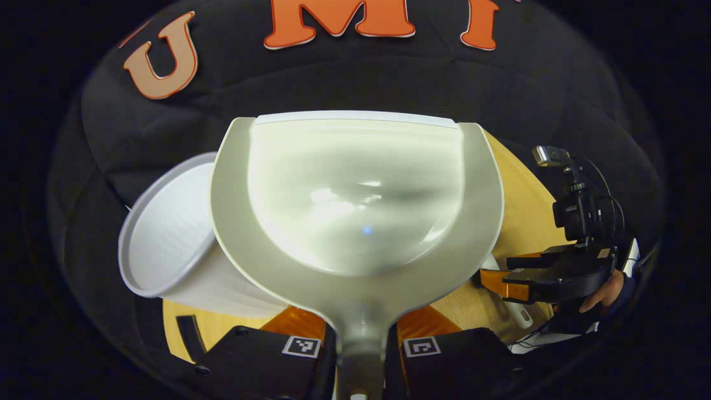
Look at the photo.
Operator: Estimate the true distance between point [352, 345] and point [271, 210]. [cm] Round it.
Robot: about 11cm
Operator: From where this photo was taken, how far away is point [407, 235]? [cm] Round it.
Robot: about 13cm
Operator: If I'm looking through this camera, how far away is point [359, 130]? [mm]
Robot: about 132mm
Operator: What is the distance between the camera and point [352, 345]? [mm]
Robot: about 76mm
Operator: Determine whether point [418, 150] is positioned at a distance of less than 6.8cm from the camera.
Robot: no
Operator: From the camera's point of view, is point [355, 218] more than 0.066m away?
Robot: yes
